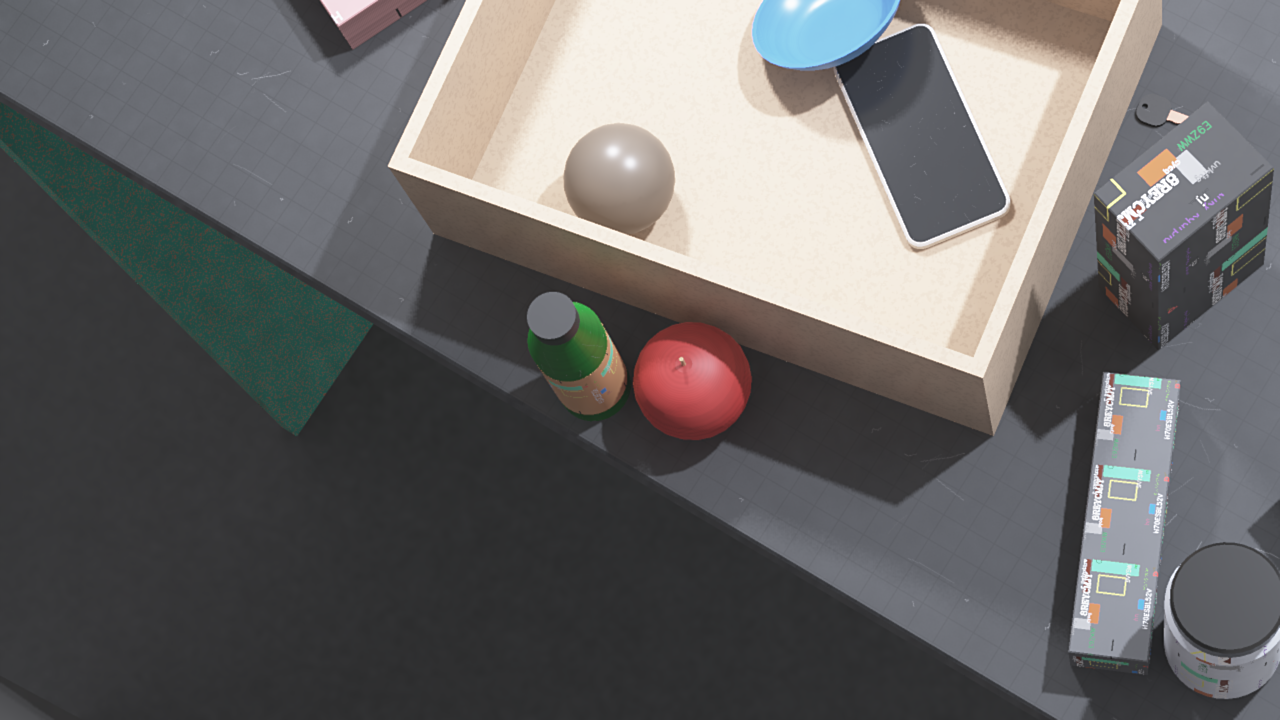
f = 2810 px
Need depth of the box @ (1124, 523) from the camera.
1.70 m
Has the jar @ (1223, 620) got more than 3 m of space between it and the camera?
No
I'm wondering how far the box @ (1124, 523) is from the phone @ (922, 137).
0.30 m
For this image, is the camera closer to the phone @ (922, 137) or not, when compared with the spot at (631, 502)?
Yes
The bowl @ (819, 30) — depth?
1.87 m
what is distance of the spot at (21, 288) to the camera
2.94 m
Which is nearer in depth, the spot at (1125, 182) or the spot at (531, 161)?
The spot at (1125, 182)
